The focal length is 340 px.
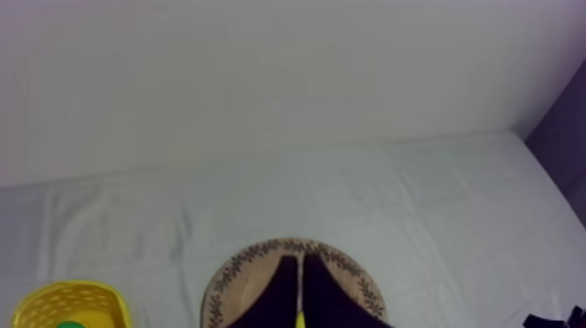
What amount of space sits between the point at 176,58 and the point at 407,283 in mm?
603

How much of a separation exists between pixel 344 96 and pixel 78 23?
0.534 metres

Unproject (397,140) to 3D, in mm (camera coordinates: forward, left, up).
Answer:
(886, -284, 74)

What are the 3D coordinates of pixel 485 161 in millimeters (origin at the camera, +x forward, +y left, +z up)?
(923, -597, 17)

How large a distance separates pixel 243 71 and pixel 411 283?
1.716 feet

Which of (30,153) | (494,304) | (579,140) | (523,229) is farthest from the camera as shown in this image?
(579,140)

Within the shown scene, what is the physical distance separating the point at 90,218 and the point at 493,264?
2.945 feet

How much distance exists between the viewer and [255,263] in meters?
0.608

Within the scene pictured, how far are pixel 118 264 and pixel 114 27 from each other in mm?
408

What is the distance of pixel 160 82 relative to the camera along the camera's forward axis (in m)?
0.538

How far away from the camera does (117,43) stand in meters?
0.453

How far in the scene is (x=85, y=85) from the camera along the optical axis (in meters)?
0.481

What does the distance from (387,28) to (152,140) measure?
0.509 metres

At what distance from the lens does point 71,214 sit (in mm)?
569

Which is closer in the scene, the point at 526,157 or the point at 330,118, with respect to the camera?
the point at 330,118

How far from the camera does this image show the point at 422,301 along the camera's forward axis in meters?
0.603

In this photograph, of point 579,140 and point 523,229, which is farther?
point 579,140

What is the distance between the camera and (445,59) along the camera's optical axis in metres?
0.706

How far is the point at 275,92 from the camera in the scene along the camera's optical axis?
0.641m

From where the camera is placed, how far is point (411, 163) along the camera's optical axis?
852mm

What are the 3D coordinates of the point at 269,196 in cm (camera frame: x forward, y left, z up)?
(71.6, 4.9, -6.2)

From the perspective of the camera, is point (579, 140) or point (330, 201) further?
point (579, 140)

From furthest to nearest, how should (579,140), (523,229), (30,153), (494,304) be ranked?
(579,140)
(523,229)
(494,304)
(30,153)
